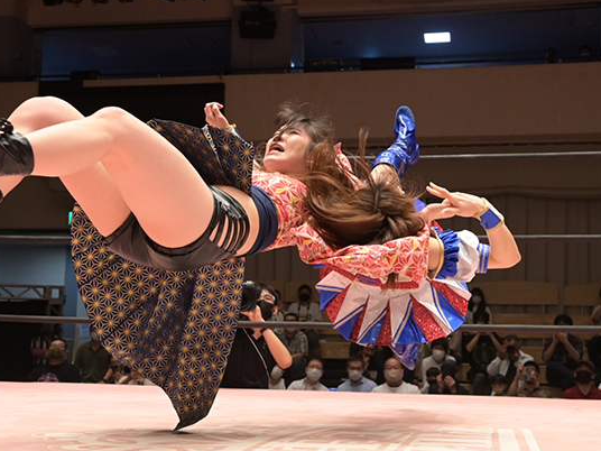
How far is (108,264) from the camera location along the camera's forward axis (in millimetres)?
1494

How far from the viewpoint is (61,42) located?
8.40m

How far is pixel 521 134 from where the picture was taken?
618 centimetres

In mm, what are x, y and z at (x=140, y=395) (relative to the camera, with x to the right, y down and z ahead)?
(-457, 485, 2085)

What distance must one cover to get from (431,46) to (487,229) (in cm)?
730

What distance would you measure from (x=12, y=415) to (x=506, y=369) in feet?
12.1

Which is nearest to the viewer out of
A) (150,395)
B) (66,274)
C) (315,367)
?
(150,395)

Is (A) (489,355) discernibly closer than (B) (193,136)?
No

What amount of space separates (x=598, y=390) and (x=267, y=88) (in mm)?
3848

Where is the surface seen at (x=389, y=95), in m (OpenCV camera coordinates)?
(0.79, -1.15, 6.40)

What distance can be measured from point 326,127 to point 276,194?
11.6 inches

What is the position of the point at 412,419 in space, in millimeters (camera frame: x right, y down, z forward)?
(253, 439, 1666)

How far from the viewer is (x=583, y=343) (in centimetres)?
533

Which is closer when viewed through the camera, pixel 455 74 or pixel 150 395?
pixel 150 395

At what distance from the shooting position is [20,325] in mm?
4966

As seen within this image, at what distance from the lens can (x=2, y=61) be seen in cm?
716

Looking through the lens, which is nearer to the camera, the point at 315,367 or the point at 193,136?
the point at 193,136

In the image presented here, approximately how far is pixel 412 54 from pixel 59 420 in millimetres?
8076

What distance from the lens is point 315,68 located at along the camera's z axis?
6678 mm

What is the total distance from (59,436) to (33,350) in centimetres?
393

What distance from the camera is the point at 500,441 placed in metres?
1.29

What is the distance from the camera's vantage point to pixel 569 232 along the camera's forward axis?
6874mm

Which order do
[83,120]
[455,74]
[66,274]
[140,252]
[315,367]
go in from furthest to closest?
[66,274]
[455,74]
[315,367]
[140,252]
[83,120]
